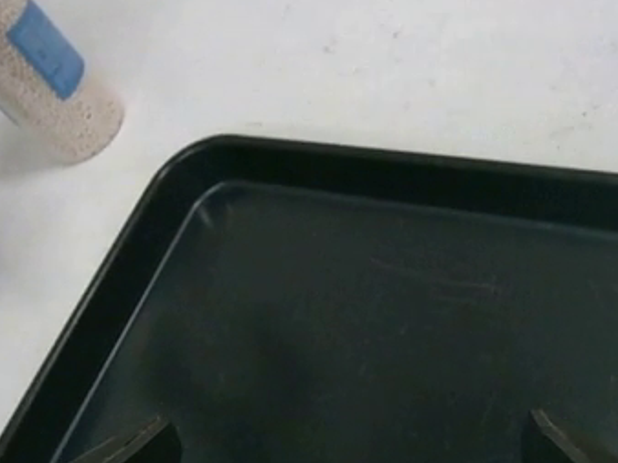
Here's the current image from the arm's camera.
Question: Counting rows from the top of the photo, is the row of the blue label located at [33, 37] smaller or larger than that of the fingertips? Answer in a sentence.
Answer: The row number is smaller for the blue label located at [33, 37].

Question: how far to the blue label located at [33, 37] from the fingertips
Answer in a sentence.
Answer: The gap between the jaw tips and the blue label located at [33, 37] is about 371 mm.

